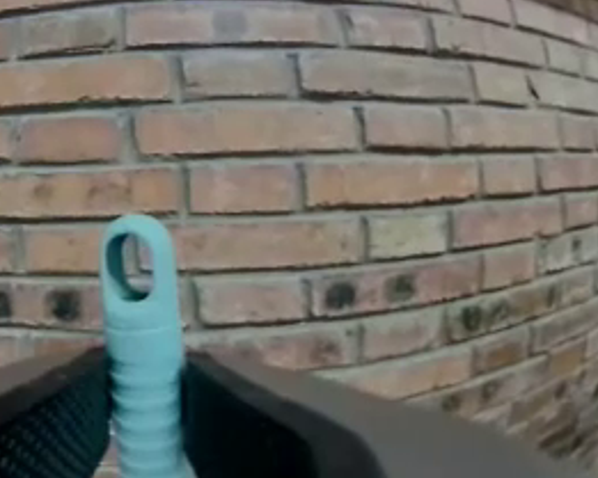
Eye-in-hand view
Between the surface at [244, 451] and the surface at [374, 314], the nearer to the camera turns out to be the surface at [244, 451].
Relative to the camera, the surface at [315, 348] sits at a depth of 39.3 centimeters.
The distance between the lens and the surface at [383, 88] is 38.3 centimeters.
